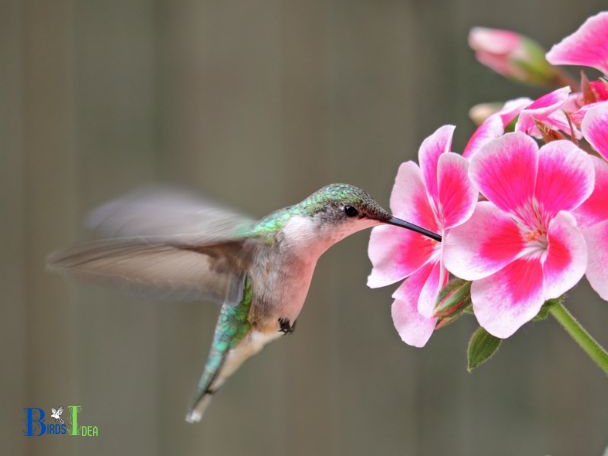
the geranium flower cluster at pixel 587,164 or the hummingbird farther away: hummingbird
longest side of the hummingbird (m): 0.096
